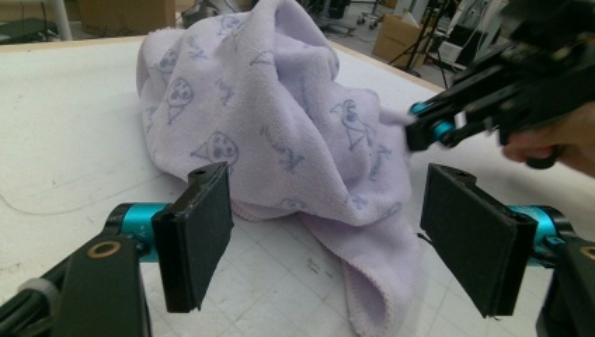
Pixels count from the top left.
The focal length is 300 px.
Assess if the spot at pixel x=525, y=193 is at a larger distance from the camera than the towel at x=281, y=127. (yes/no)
yes
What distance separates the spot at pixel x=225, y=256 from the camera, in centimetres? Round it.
16 cm
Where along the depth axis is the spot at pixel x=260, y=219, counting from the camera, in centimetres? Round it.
18 cm
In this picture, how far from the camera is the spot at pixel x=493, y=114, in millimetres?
207 mm
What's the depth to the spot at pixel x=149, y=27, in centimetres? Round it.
196 cm
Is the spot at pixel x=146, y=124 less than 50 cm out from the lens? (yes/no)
yes
